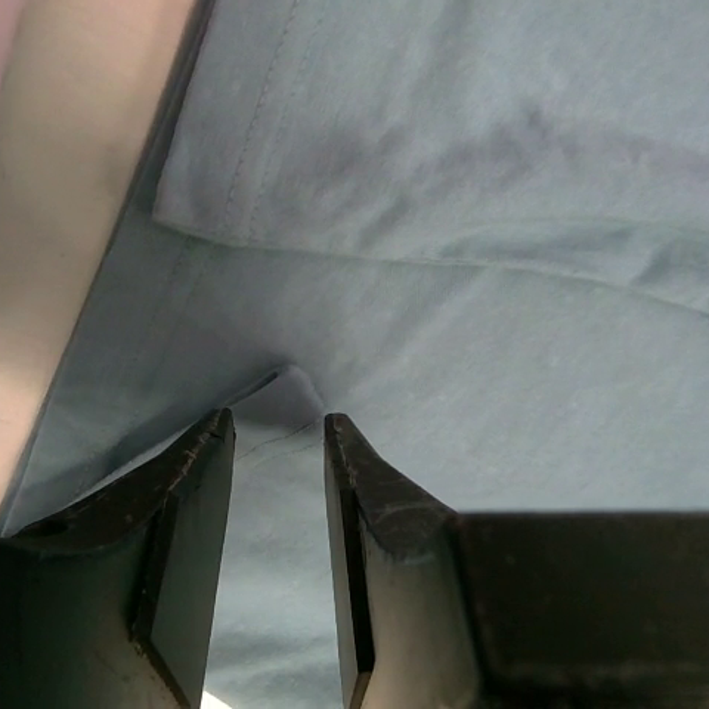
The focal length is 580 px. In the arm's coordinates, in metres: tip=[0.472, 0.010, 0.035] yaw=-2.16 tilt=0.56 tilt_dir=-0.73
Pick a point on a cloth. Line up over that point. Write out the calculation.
Cloth: pixel (572, 139)
Where the gripper would land: (274, 407)
Offset right in the picture ≈ 0.072 m
Offset up in the picture ≈ 0.070 m
Picture right, in the arm's axes = (cos(yaw), sin(yaw)) = (cos(-2.16), sin(-2.16)) = (-0.556, -0.831)
Picture up, in the arm's axes = (-sin(yaw), cos(yaw)) = (0.831, -0.556)
Move = offset right × picture right + offset up × picture up = 0.072 × (-0.556, -0.831) + 0.070 × (0.831, -0.556) = (0.018, -0.099) m
New position = tip + move = (0.472, 0.010) + (0.018, -0.099) = (0.490, -0.089) m
Length of the move = √(0.018² + (-0.099)²) = 0.101 m
Lined up before the move (within 0.02 m)? 0.101 ≥ 0.02, so no
